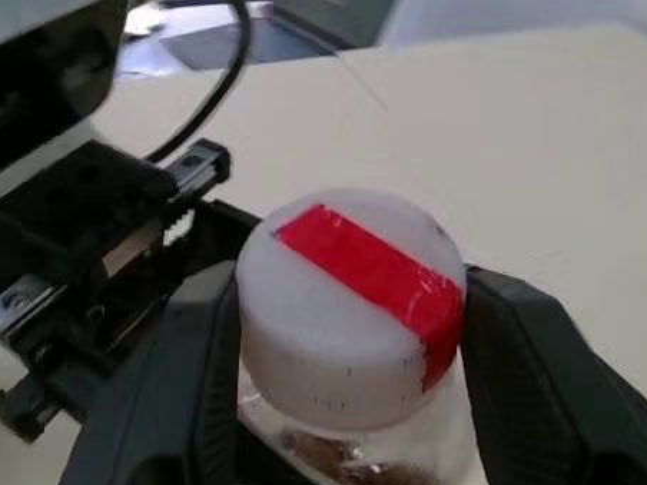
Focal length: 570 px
| camera-to-point (39, 15) distance (m) | 0.095 |
| estimated depth of point (360, 92) (m) | 0.565 |
| depth of point (372, 424) (m) | 0.091 |
| camera-to-point (27, 42) distance (m) | 0.096 |
| point (315, 351) camera distance (m) | 0.084 |
| far object point (526, 392) vs point (136, 302) | point (136, 302) |
| straight-line distance point (526, 392) to point (360, 92) (m) | 0.522 |
